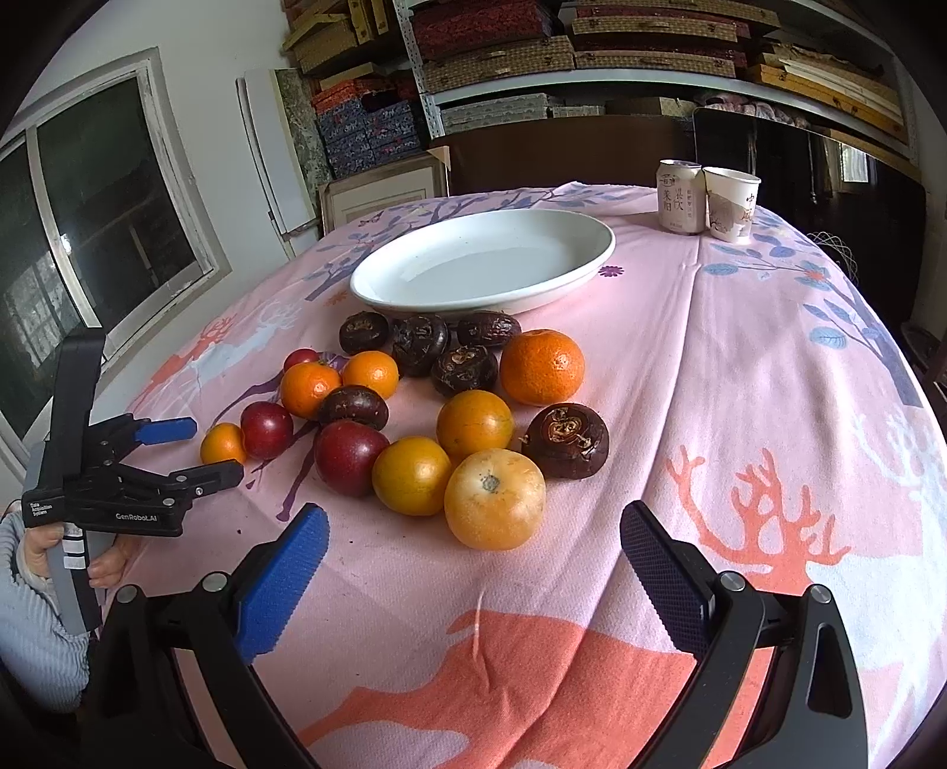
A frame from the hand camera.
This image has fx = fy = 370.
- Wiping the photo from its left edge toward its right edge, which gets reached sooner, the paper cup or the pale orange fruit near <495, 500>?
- the pale orange fruit
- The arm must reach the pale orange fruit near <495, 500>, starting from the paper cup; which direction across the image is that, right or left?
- left
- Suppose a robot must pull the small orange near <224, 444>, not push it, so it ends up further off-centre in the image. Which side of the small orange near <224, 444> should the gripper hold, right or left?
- left
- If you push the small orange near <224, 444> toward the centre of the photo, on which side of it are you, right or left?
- left
